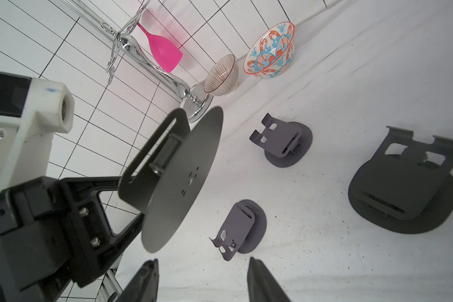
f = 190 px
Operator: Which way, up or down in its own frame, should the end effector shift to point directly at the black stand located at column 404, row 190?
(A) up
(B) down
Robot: B
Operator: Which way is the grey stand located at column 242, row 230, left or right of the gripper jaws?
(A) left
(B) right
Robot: B
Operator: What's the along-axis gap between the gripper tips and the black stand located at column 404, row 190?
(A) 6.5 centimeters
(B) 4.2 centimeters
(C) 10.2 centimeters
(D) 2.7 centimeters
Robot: C
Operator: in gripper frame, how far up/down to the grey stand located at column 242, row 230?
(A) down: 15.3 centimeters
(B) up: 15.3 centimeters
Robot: A
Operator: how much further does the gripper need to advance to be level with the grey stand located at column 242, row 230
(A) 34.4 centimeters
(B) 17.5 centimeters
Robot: B
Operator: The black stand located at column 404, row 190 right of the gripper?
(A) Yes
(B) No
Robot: A
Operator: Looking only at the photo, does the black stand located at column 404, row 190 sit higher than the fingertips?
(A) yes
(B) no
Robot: A
